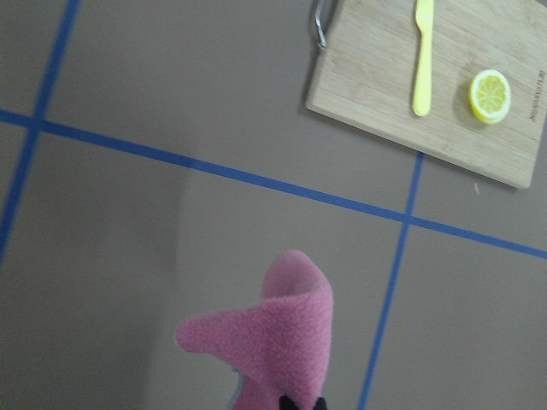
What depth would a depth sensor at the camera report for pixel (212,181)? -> 39.4cm
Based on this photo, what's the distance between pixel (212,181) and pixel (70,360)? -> 20.7cm
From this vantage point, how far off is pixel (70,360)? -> 35.6cm
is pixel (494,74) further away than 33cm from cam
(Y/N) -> Y
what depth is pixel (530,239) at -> 54.3cm
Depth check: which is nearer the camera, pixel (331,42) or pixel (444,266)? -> pixel (331,42)
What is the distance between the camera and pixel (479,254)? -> 51.2cm
